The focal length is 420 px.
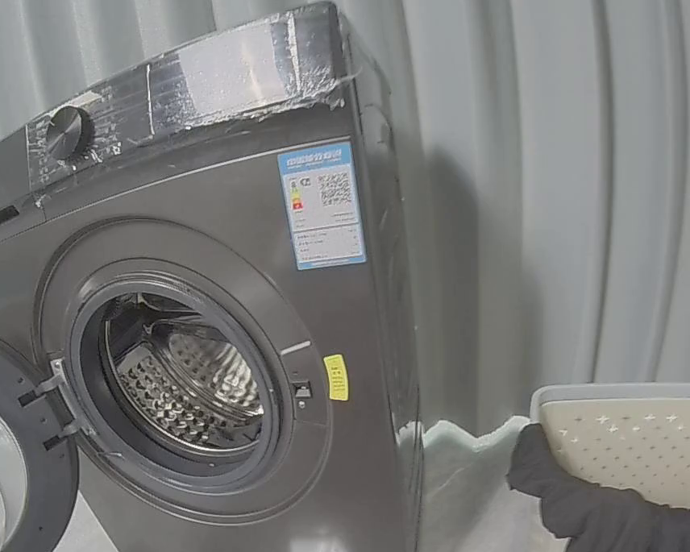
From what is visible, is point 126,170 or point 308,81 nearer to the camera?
point 308,81

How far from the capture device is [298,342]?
45.1 cm

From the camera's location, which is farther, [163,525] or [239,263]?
[163,525]

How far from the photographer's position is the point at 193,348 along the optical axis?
838 millimetres

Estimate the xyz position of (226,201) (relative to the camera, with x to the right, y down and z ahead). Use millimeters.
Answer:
(-116, -76, 417)

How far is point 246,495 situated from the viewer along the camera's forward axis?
0.53 meters

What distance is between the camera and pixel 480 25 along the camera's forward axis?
0.80 meters

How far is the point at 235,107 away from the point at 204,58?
0.07 meters

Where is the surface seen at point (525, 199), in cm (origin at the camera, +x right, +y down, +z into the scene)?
(40.4, -18.8, 93.0)

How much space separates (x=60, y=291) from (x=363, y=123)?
434 millimetres

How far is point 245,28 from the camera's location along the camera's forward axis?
37.5 cm

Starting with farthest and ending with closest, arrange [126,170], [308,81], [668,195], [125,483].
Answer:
[668,195] > [125,483] > [126,170] > [308,81]

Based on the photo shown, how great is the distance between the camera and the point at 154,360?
820mm

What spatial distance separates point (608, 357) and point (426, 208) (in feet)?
1.93

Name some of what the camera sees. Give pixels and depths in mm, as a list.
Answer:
- basket [675, 440]: 541 mm
- hanging garment [631, 547]: 314 mm

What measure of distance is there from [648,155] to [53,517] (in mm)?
1314

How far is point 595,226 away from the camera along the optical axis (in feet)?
2.75

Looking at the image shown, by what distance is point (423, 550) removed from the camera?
2.258ft
